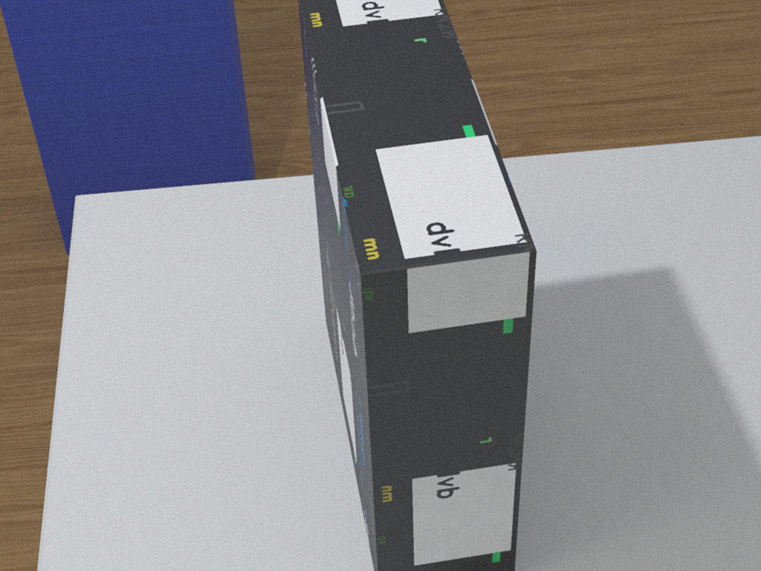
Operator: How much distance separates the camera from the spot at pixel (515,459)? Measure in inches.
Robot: 20.1 inches
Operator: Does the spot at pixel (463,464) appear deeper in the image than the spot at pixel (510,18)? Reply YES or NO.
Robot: NO
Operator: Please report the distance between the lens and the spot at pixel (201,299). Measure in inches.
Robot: 27.3 inches
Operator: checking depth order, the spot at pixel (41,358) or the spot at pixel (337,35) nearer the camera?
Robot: The spot at pixel (337,35)
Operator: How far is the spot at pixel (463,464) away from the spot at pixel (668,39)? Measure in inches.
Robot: 79.2 inches
